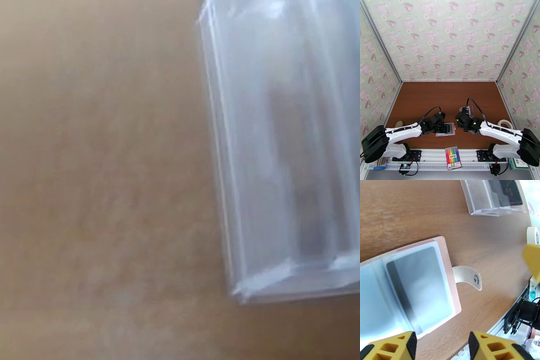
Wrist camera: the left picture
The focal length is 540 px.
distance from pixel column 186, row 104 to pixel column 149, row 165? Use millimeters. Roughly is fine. 25 millimetres
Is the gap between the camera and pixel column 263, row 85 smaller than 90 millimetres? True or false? false
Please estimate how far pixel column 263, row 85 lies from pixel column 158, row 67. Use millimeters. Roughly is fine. 38 millimetres
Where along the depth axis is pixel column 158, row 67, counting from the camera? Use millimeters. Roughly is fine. 193 millimetres
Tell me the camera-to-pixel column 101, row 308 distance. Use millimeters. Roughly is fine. 173 millimetres
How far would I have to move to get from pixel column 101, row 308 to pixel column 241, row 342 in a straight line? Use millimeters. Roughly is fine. 47 millimetres
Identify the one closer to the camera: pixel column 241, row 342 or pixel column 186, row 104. pixel column 241, row 342
